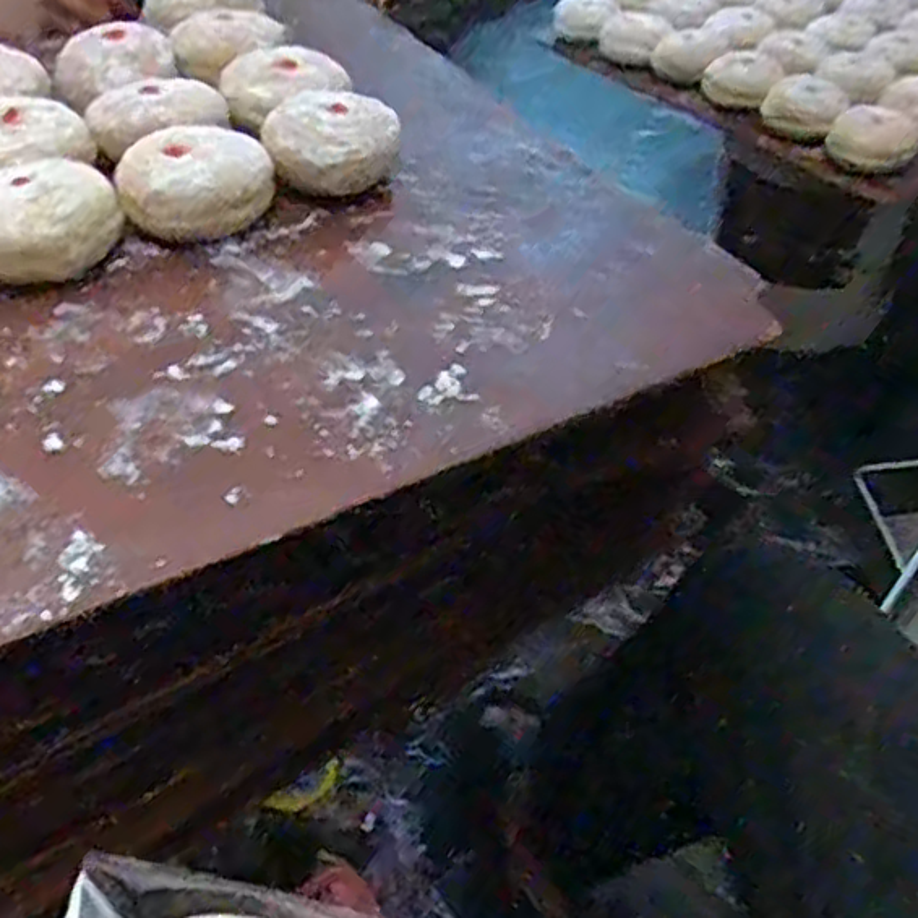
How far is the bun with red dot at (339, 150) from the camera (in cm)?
60.3
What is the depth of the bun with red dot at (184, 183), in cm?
56.8
